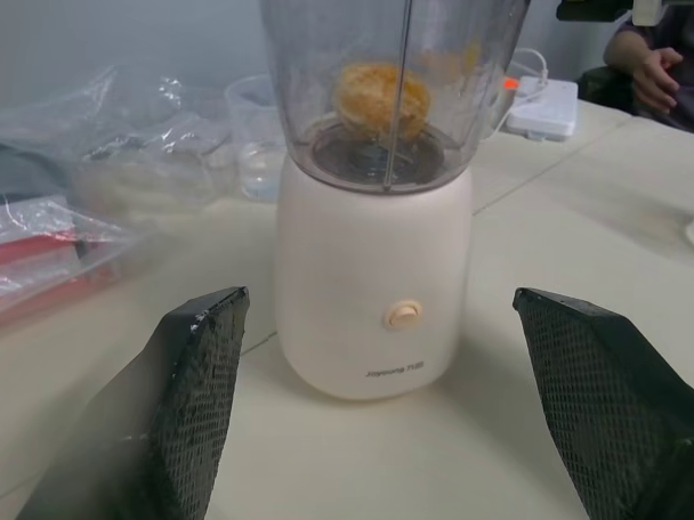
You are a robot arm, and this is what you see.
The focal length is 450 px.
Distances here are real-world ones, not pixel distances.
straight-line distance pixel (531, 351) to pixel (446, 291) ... 16.8 cm.
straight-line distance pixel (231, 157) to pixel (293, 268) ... 27.7 cm.
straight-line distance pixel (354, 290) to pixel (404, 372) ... 7.4 cm.
